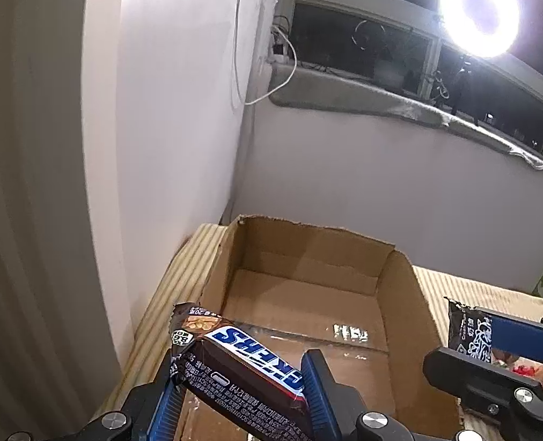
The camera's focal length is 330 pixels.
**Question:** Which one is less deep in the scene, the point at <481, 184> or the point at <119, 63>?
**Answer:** point at <119, 63>

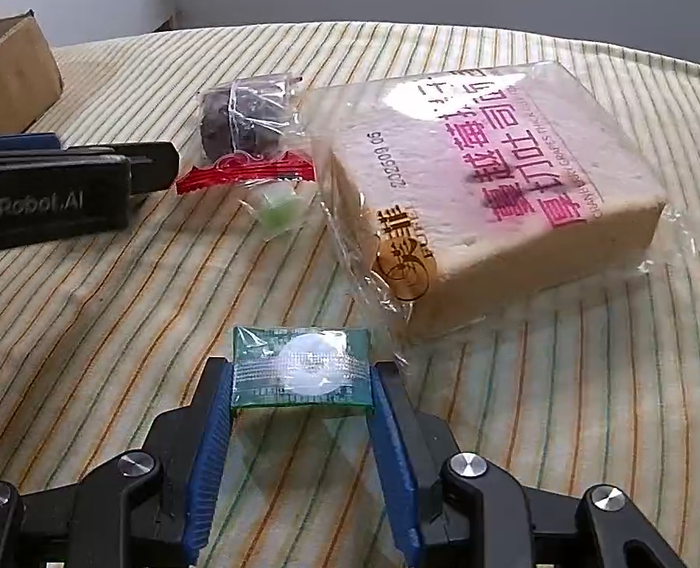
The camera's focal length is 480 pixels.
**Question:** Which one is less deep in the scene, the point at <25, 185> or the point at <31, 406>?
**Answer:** point at <25, 185>

